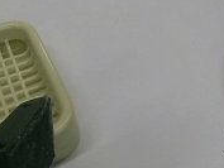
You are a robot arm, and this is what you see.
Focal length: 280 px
Q1. For this image, determine the depth of point (206, 148).
a) 20 cm
b) 37 cm
c) 11 cm
A1. a

Q2. For this image, determine the depth of point (105, 139).
a) 43 cm
b) 20 cm
c) 14 cm
d) 29 cm
A2. b

Q3. For this image, determine the depth of point (79, 57).
a) 51 cm
b) 102 cm
c) 205 cm
d) 26 cm
A3. d

Q4. For this image, determine the depth of point (6, 63).
a) 23 cm
b) 12 cm
c) 46 cm
A4. a

Q5. For this image, determine the depth of point (81, 163).
a) 12 cm
b) 19 cm
c) 30 cm
d) 48 cm
A5. b

Q6. For this image, determine the depth of point (189, 138).
a) 29 cm
b) 20 cm
A6. b

Q7. Can you measure point (206, 148) to point (6, 63)?
a) 17 cm
b) 8 cm
A7. a

